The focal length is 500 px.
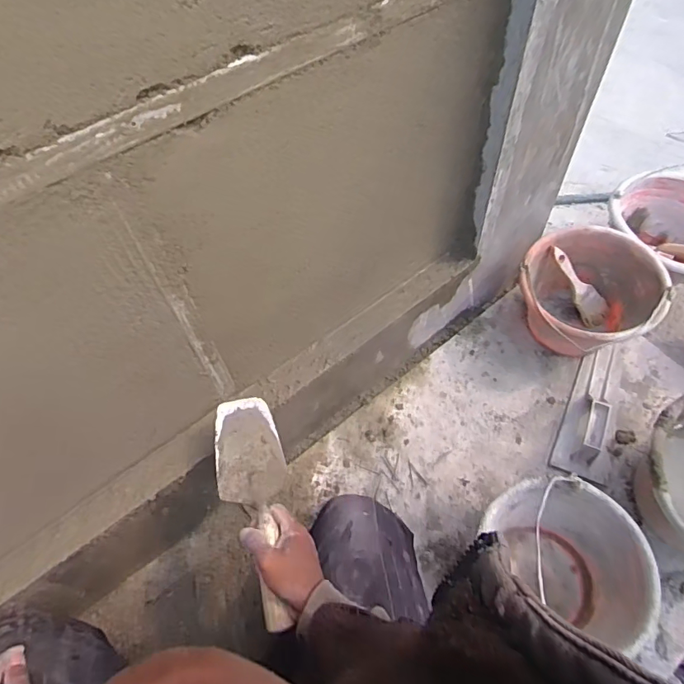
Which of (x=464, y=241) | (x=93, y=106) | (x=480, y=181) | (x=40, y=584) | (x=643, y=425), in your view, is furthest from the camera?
(x=643, y=425)

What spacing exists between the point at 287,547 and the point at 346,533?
175mm

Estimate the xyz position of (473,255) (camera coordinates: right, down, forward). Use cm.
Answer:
(22.5, -14.9, 85.3)

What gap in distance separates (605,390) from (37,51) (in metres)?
0.953

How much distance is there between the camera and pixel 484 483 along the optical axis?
87.0cm

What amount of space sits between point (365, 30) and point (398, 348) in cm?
52.1

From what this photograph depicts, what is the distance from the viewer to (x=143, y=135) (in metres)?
0.416

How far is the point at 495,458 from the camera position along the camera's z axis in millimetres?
885

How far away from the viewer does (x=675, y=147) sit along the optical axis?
1.226 metres

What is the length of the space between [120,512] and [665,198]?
1108 mm

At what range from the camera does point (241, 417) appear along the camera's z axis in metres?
0.663

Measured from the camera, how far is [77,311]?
1.573 ft

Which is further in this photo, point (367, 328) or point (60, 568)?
point (367, 328)

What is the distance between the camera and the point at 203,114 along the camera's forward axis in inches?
17.18

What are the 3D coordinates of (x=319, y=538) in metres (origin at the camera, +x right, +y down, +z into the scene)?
(-0.033, 0.289, 0.733)

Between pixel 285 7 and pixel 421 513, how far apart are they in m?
0.748

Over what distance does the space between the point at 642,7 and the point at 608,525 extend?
170.6 centimetres

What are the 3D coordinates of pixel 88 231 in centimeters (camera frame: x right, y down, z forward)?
(-22.5, -9.8, 43.8)

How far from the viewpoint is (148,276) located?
1.676ft

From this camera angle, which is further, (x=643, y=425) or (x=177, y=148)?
(x=643, y=425)

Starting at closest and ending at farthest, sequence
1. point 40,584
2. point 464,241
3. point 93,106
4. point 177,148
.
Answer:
point 93,106 → point 177,148 → point 40,584 → point 464,241

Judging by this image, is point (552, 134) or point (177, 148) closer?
point (177, 148)

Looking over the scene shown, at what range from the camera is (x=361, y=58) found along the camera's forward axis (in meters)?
0.507
